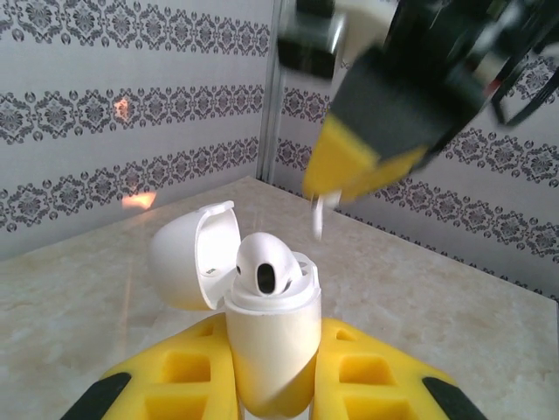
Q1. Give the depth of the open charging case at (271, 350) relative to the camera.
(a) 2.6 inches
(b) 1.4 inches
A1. (a) 2.6 inches

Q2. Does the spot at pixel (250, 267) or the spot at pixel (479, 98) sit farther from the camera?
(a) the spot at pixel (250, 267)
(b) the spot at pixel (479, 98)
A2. (b) the spot at pixel (479, 98)

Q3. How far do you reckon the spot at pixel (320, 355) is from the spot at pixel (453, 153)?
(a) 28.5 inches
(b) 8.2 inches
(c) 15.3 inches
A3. (a) 28.5 inches

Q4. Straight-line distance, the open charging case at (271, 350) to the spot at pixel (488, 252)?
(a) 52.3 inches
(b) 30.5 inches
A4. (b) 30.5 inches

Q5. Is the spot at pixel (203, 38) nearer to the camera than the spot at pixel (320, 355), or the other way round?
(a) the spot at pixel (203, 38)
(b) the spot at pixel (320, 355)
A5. (b) the spot at pixel (320, 355)

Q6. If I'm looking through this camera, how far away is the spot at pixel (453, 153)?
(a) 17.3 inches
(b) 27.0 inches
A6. (b) 27.0 inches

